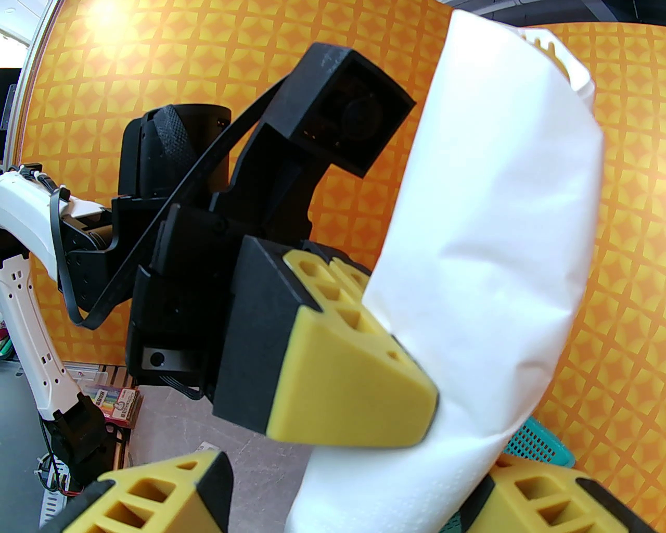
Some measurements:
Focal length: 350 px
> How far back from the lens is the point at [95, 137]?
455 mm.
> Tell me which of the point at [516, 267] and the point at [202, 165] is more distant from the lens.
The point at [202, 165].
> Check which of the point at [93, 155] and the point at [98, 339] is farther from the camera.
The point at [98, 339].
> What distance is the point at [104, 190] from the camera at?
500 mm.
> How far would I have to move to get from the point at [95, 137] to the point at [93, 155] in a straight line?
34 mm.
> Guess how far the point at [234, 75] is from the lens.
516 mm.
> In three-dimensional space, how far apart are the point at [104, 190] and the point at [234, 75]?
311 mm.
